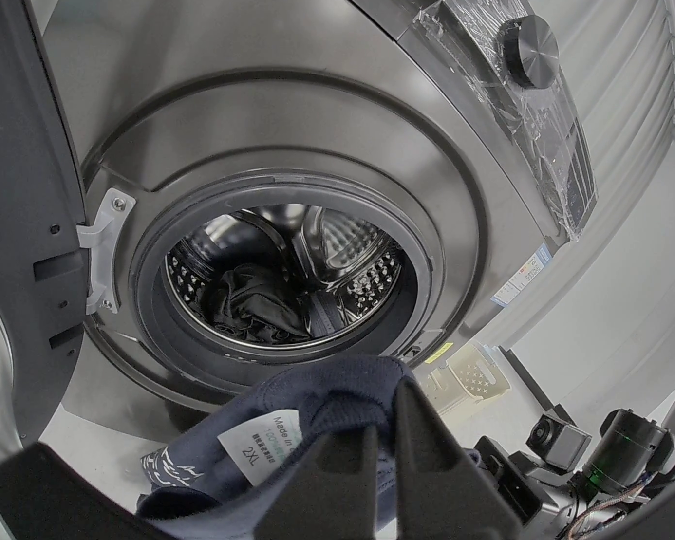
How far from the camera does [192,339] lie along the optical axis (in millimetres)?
317

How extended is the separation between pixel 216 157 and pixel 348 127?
0.09m

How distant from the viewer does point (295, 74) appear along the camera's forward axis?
4.88 inches

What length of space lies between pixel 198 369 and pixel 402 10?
0.40 meters

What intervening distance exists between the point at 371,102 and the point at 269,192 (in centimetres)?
9.2

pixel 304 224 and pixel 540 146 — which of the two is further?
pixel 304 224

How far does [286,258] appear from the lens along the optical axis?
0.56m

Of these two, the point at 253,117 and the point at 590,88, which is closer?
the point at 253,117

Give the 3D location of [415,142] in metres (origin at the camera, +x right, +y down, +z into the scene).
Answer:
(0.055, -0.094, 0.165)

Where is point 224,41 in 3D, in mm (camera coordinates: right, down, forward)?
(-69, -123, 103)

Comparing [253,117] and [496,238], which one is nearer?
[253,117]

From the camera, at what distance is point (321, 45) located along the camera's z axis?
0.365 ft

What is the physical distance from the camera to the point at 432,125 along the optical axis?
0.501 ft

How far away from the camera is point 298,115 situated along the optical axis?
14.4 centimetres

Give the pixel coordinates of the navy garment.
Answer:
(303, 416)

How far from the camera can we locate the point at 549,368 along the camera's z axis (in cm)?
173.5

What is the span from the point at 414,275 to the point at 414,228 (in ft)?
0.22

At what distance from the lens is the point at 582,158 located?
0.19m
